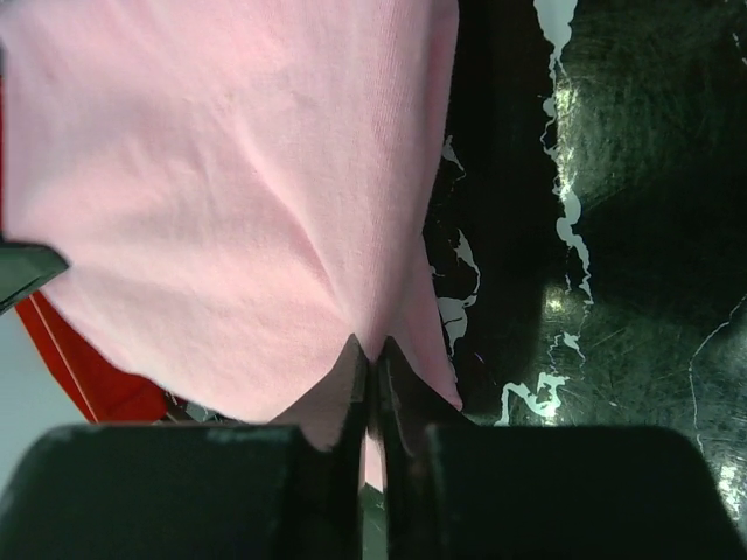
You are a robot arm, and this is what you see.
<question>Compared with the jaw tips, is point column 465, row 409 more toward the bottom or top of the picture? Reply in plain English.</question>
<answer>Point column 465, row 409 is nearer the bottom of the picture than the jaw tips.</answer>
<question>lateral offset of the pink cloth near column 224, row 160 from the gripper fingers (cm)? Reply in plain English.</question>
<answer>Probably 5.7 cm left.</answer>
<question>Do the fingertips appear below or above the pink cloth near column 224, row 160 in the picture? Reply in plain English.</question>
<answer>The fingertips appear below the pink cloth near column 224, row 160 in the picture.</answer>
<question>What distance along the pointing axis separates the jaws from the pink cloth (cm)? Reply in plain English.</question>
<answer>About 6.9 cm, forward only.</answer>
